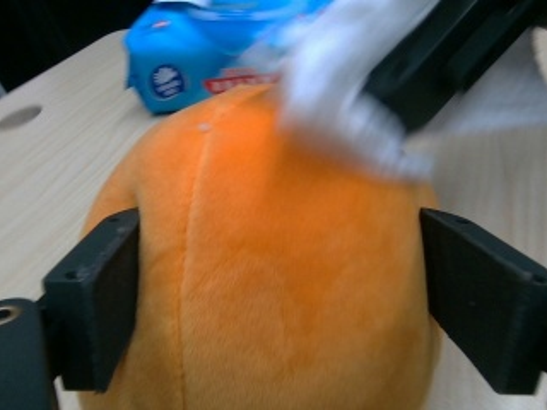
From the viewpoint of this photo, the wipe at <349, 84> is 7.8 centimeters away.
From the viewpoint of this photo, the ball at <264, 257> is 7.7 centimeters away.
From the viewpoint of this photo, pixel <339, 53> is 7.5 centimeters away.
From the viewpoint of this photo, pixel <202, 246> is 7.7 centimeters away.
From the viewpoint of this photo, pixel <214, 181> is 8.1 centimeters away.
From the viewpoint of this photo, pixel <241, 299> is 7.5 centimeters away.
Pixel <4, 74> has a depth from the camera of 166.6 centimeters.
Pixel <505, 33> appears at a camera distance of 8.3 centimeters.
